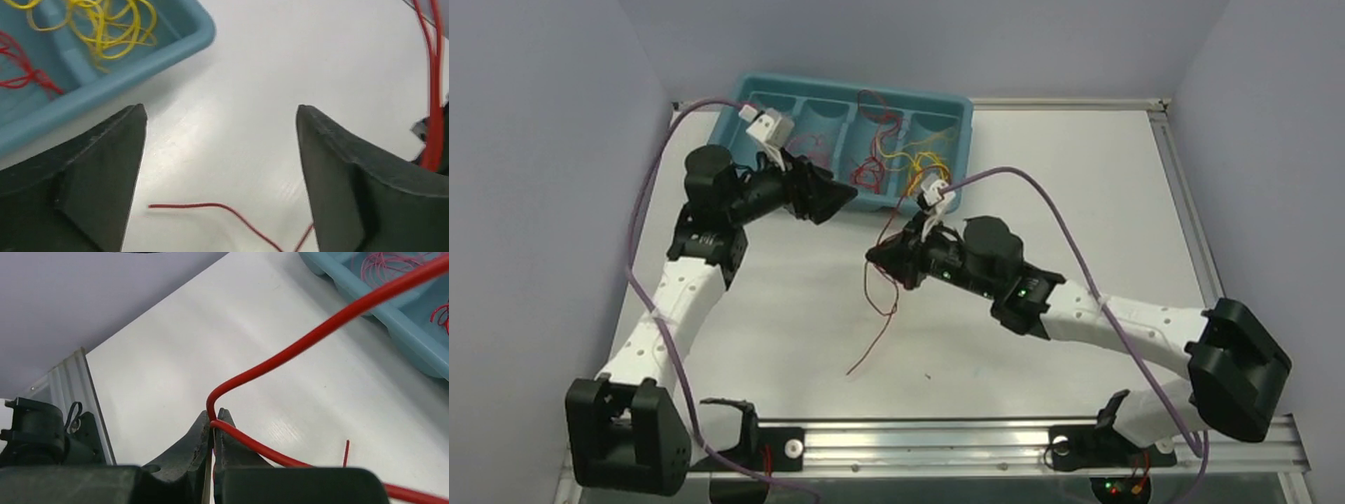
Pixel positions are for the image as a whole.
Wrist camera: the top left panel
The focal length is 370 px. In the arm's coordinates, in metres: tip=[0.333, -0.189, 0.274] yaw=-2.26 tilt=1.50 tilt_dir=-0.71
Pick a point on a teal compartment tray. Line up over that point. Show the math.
Teal compartment tray: pixel (184, 51)
Where the gripper would land: (134, 236)
Offset right in the image ≈ 0.014 m
Offset up in the image ≈ 0.157 m
Image right, in the arm's axes = (cos(yaw), sin(yaw)) = (cos(-2.26), sin(-2.26)) = (-0.636, -0.772)
Image up, in the arm's axes = (-sin(yaw), cos(yaw)) = (0.772, -0.636)
Move = offset right × image right + offset up × image up = 0.014 × (-0.636, -0.772) + 0.157 × (0.772, -0.636) = (0.112, -0.111) m
Target = tip + move = (0.333, -0.189) + (0.112, -0.111) = (0.445, -0.300) m
Length of the move = √(0.112² + (-0.111)²) = 0.158 m
Lined up before moving (within 0.02 m)? 0.158 ≥ 0.02, so no
